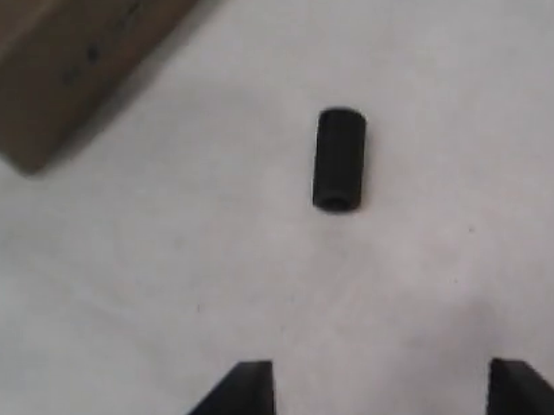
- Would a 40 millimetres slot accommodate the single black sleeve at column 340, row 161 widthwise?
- Yes
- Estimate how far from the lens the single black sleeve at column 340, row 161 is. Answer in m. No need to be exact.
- 0.24 metres
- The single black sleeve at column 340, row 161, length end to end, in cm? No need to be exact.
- 4 centimetres
